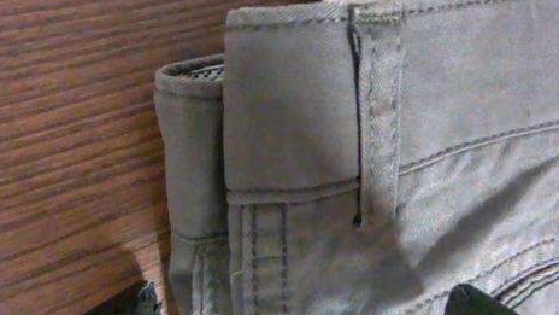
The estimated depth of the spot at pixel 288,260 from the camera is 0.084 meters.
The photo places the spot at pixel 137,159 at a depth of 0.103 meters.
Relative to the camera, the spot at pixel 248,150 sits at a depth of 0.078 meters.
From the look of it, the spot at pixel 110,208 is 0.101 meters from the camera.
